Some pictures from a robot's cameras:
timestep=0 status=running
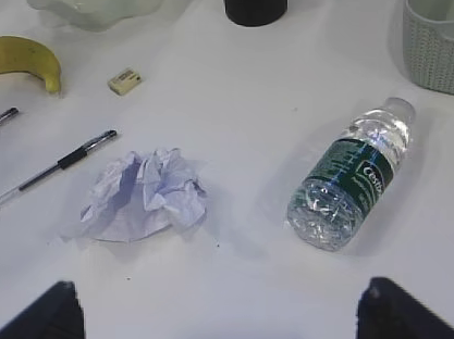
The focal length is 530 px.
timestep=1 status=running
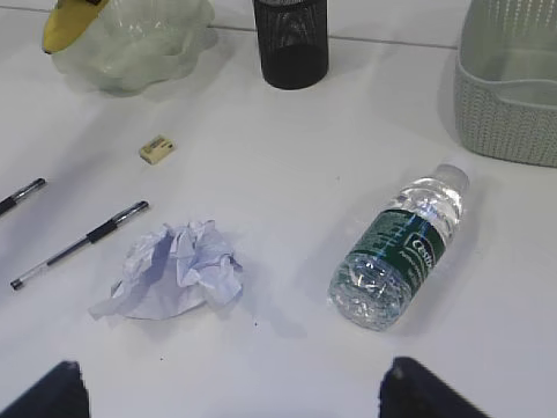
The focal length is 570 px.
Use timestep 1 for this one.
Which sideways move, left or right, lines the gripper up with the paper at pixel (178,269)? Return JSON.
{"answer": "left"}
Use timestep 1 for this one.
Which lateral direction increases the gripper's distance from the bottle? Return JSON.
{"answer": "left"}
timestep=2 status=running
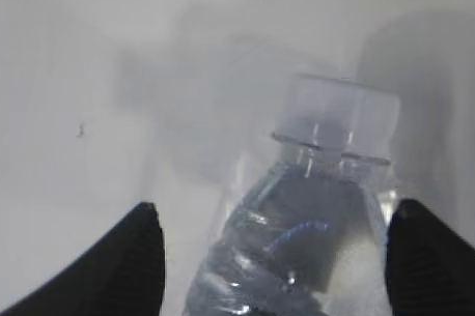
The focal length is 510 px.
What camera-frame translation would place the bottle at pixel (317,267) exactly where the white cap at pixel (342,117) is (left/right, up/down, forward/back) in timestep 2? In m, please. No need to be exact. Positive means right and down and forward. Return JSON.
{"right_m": 0.01, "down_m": -0.04, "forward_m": 0.01}
